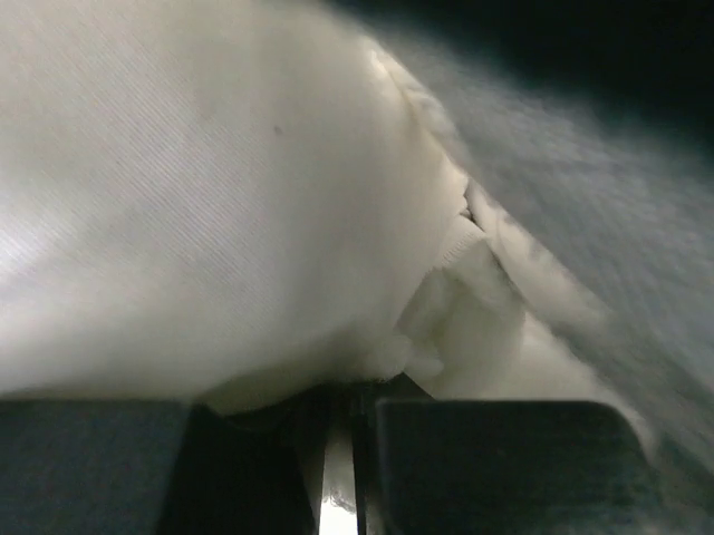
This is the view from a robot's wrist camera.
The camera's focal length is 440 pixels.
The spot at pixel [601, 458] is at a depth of 31 mm.
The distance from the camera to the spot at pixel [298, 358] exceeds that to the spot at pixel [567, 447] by 55 mm.
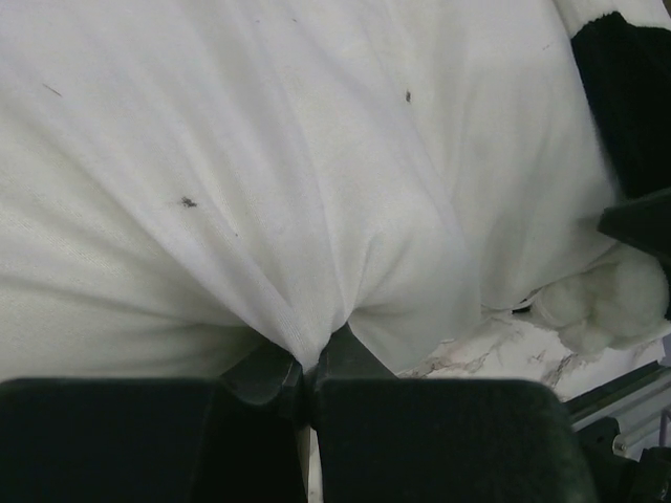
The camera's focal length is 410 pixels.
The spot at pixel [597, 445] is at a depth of 488 mm.
